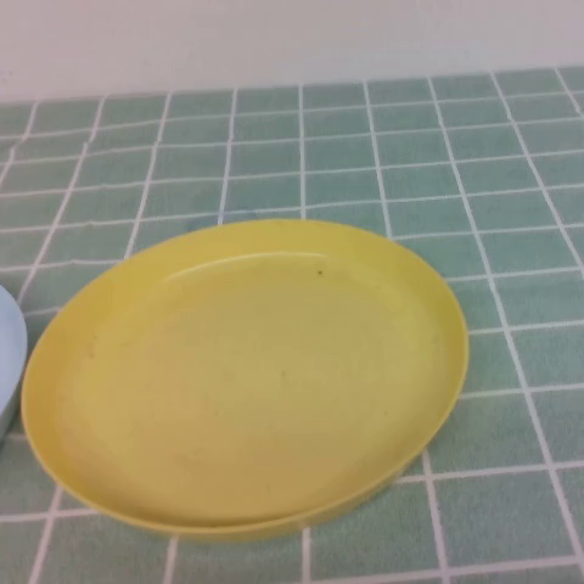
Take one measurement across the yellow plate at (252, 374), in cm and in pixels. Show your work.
True size ≈ 18.7 cm
Edges: (31, 439), (463, 321)
Size in pixels = √((463 - 31)² + (439 - 321)²) = 448 px
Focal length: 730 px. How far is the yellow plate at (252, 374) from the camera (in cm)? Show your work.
Distance from the camera = focal length × true size / size in pixels = 730 × 18.7 / 448 = 30.5 cm
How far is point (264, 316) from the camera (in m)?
0.363
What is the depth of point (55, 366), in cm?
32.6
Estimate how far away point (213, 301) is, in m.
0.373
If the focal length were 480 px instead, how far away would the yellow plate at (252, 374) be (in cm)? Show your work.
Distance from the camera = focal length × true size / size in pixels = 480 × 18.7 / 448 = 20.0 cm
